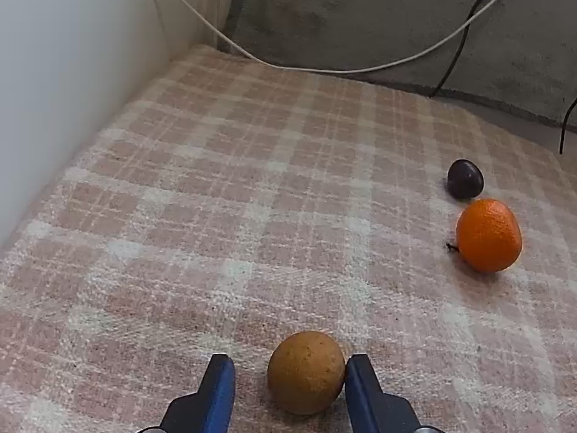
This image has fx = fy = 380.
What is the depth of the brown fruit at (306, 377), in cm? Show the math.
True size ≈ 2.8 cm
Edge pixels: (306, 330), (306, 417)
Size in pixels = 417 - 330 = 87 px
Distance = focal length × true size / size in pixels = 380 × 2.8 / 87 = 12.2 cm
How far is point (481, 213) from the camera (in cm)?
17.2
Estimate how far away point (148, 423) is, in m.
0.110
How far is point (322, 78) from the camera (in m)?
0.307
